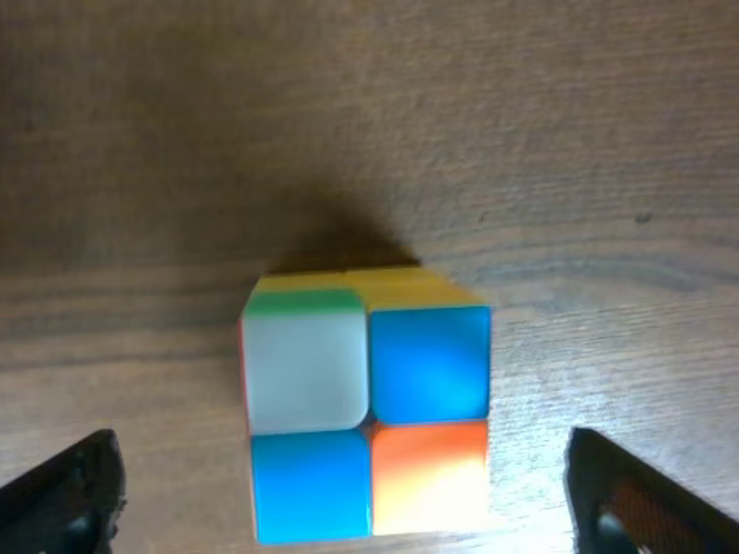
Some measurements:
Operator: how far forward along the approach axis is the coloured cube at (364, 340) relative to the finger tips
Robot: Something like 1.3 cm.
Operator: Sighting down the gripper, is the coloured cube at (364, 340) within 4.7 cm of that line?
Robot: Yes.
